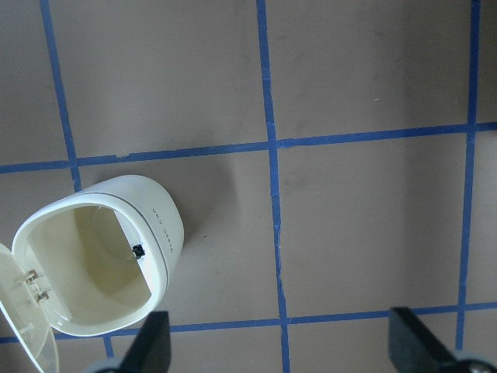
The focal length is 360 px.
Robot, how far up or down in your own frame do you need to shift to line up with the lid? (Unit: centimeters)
down 6.5
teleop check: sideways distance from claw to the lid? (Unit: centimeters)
left 19.6
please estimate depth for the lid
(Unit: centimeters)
29.4
